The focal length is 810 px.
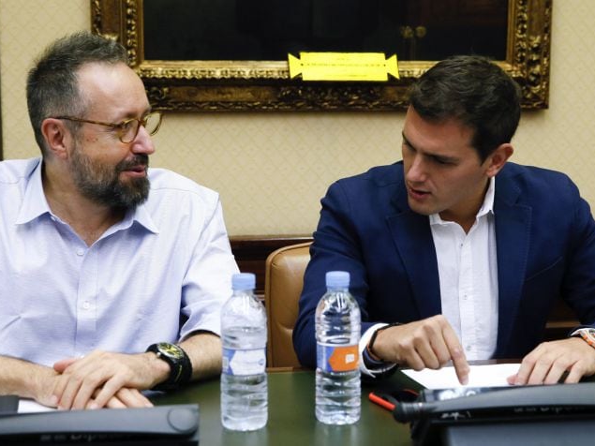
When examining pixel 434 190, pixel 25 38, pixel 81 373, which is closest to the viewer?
pixel 81 373

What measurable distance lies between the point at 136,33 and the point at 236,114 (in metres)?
0.46

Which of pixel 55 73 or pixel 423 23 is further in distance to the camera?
pixel 423 23

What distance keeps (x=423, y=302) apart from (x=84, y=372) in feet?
2.78

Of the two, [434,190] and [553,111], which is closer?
[434,190]

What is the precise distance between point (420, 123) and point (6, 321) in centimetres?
105

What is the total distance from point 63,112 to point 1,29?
1.16m

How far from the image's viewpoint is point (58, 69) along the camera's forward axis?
1912 mm

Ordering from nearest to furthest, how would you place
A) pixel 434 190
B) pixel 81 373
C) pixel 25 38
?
1. pixel 81 373
2. pixel 434 190
3. pixel 25 38

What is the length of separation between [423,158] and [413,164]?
3 cm

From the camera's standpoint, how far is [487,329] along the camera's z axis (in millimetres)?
1981

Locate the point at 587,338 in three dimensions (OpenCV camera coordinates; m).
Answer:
(0.59, 0.24, 1.66)

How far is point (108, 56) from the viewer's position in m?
1.93

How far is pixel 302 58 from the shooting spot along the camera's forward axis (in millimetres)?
2971

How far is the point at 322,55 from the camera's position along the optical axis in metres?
2.99

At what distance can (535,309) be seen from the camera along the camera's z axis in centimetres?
199

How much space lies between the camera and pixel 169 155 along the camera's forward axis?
3.03 meters

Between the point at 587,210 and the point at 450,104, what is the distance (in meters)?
0.51

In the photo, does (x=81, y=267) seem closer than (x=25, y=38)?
Yes

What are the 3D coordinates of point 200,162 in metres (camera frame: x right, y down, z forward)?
(-0.36, -0.23, 3.05)

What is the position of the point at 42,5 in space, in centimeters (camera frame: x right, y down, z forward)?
(-90, -77, 287)

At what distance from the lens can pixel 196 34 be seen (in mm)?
2923

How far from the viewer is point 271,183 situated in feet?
10.2
